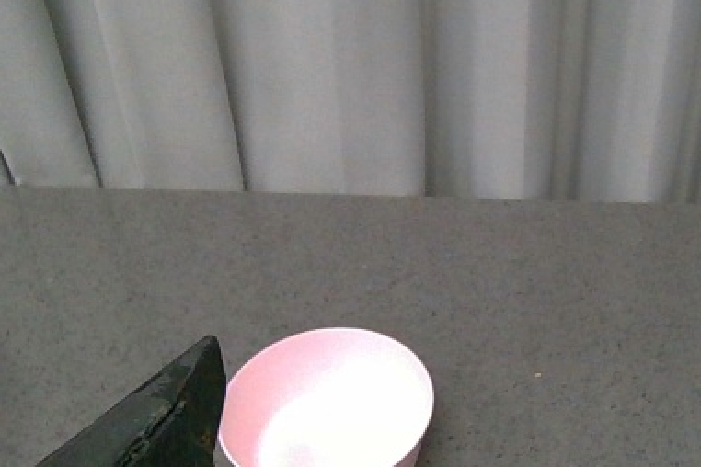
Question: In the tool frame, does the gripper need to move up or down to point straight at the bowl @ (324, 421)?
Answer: down

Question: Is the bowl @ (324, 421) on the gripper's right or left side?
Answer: left

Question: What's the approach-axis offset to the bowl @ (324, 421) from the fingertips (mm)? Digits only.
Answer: 249

